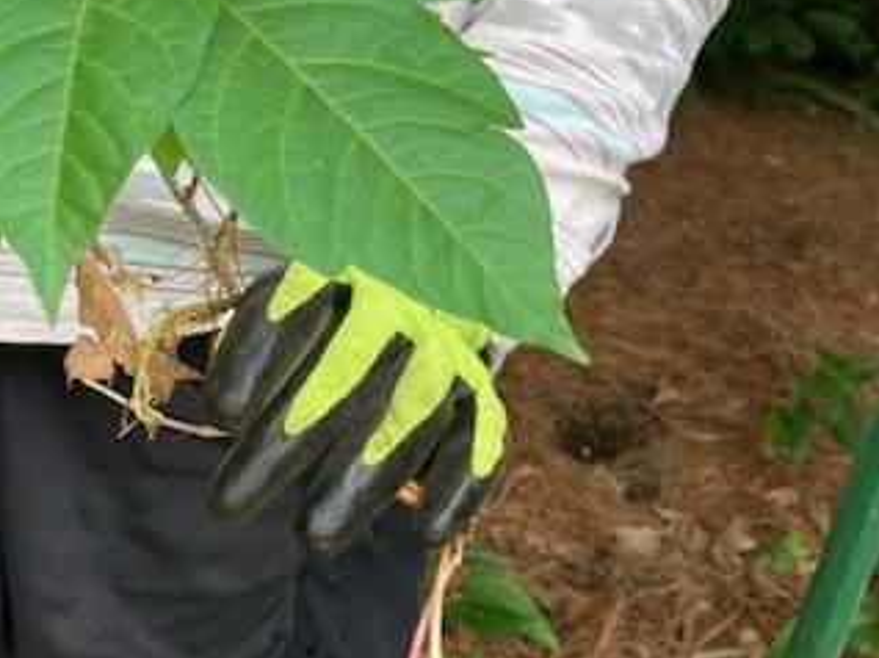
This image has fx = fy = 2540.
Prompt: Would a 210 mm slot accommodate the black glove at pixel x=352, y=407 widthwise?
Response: Yes

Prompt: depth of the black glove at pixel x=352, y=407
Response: The camera sees the black glove at pixel x=352, y=407 at a depth of 96.9 cm.

